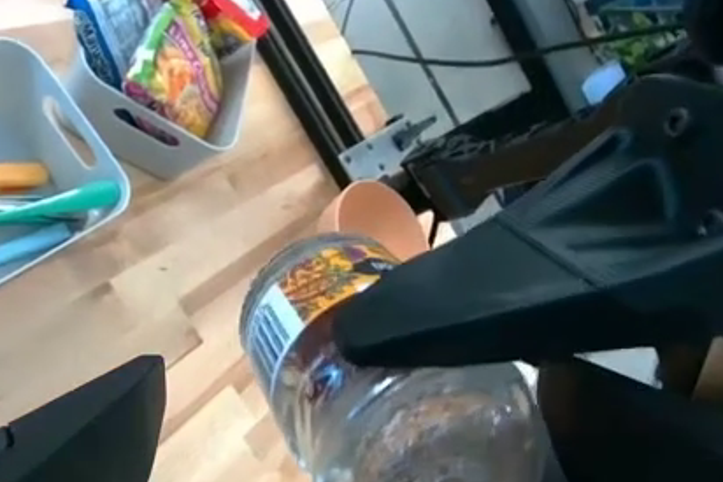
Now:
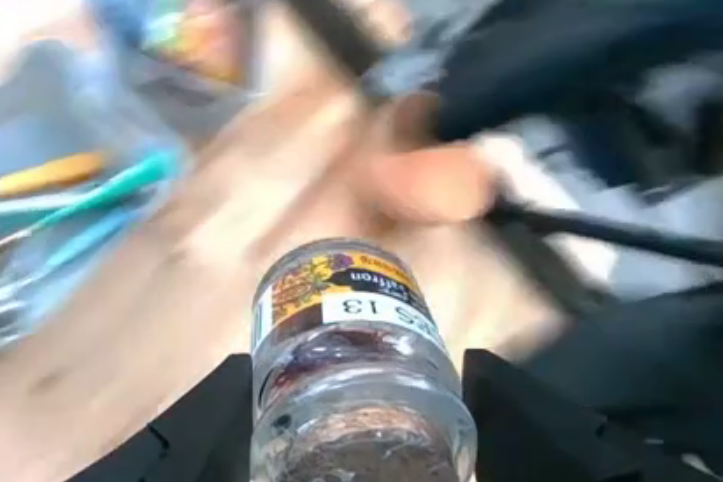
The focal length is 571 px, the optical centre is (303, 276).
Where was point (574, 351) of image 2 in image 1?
moved
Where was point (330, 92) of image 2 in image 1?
[294, 166]
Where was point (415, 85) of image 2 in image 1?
[377, 177]
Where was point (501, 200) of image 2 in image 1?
hidden
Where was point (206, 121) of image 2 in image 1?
[164, 164]
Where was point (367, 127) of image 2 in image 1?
[324, 206]
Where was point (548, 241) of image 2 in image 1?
hidden
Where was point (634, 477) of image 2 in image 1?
on the gripper
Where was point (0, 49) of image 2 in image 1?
out of view
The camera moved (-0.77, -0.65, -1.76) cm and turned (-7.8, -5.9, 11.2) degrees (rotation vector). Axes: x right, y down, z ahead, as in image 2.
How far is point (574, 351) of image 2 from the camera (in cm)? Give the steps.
In image 1: it moved, so can't triangulate
Depth by eye: about 14.4 cm
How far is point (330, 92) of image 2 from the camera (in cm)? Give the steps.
In image 1: (294, 166)
Lens distortion: small
Without the rotation = (294, 166) rotated by (7.8, 5.9, -11.2) degrees = (324, 81)
Shift in y = 81 - 92 = -11 px
Pixels from centre = 81 - 276 = -195 px
Depth = (focal length * move down - pixels from centre * move ahead) / shift = (571 * (-0.65) - (-195) * (-1.76)) / (-11) = (-371.15 - 343.2) / (-11) = -714.35 / (-11) = 64.9 cm
